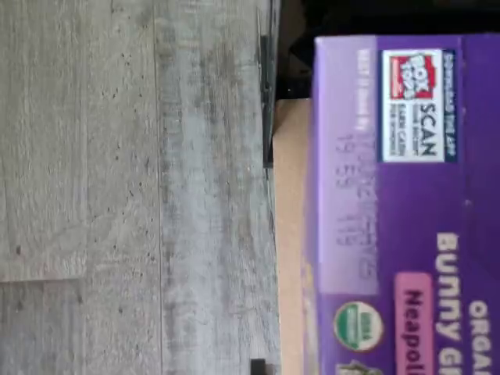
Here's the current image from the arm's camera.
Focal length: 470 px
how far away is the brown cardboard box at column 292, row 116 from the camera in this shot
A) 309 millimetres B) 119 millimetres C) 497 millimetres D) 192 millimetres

A

